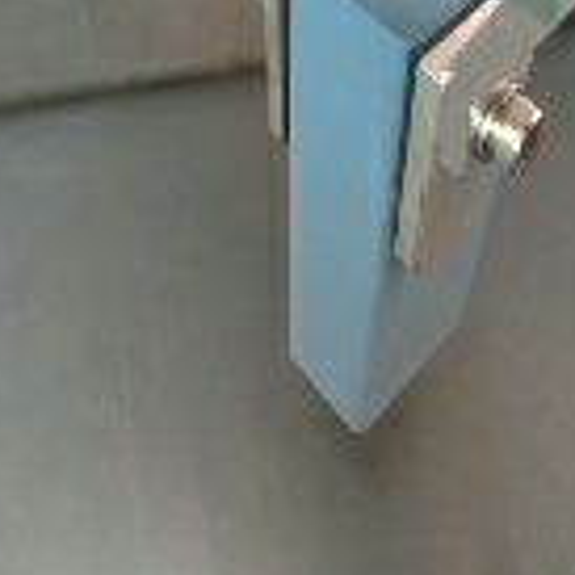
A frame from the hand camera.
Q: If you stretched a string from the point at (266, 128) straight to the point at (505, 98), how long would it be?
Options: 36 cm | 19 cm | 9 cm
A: 19 cm
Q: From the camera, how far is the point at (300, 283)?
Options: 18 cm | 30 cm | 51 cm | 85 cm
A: 18 cm
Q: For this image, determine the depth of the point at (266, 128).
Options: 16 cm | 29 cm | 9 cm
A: 29 cm
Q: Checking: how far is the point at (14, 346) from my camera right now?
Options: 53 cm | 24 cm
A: 24 cm
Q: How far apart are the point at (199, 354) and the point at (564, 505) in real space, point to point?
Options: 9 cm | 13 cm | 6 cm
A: 13 cm
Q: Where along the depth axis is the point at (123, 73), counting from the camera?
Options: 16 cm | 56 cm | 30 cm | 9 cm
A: 30 cm
